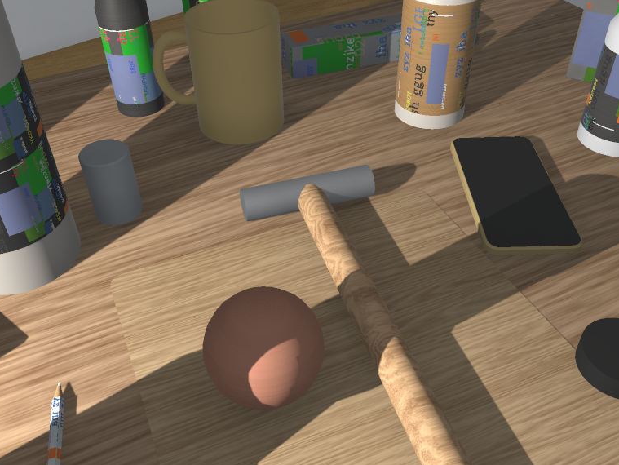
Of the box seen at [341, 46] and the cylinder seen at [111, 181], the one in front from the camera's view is the cylinder.
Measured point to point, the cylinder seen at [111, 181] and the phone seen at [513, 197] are thirty-three centimetres apart.
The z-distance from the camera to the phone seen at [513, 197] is fifty-four centimetres.
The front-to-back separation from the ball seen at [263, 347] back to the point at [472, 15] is twenty-two centimetres.
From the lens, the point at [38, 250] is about forty-six centimetres away.
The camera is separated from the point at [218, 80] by fifty-eight centimetres.
